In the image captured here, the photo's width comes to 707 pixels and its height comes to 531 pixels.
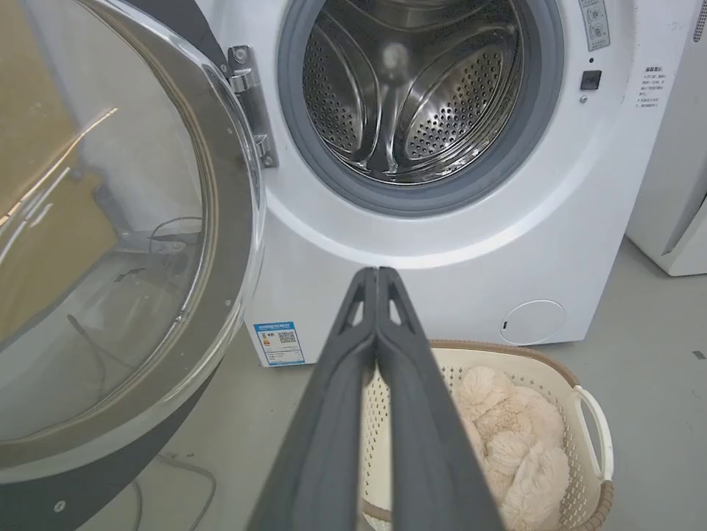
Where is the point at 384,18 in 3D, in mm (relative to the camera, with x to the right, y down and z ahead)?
(60, -487, 681)

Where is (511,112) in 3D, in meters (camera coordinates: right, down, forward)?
(0.209, -0.204, 0.454)

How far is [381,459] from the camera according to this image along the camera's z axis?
526mm

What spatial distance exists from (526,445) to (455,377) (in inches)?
5.40

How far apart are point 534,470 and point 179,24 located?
55.2cm

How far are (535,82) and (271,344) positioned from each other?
0.573 m

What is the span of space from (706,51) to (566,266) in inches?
20.48

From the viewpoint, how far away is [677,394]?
0.552m

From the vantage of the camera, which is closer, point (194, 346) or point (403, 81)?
point (194, 346)

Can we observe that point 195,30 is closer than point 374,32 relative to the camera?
Yes

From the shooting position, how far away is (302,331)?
0.634 m

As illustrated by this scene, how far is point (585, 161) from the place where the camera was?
1.463ft

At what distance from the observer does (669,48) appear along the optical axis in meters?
0.353

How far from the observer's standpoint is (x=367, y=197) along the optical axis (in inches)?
19.89

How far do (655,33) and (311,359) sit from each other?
2.239 feet

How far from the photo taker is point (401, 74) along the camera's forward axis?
742 millimetres

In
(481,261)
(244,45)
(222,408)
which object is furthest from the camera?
(222,408)

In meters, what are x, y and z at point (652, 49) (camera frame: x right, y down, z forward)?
(0.336, -0.245, 0.356)

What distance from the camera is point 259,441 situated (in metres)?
0.612

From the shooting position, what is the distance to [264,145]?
452 millimetres

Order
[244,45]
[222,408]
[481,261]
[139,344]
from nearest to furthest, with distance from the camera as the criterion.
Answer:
[139,344] < [244,45] < [481,261] < [222,408]

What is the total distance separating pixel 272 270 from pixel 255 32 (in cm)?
31.1
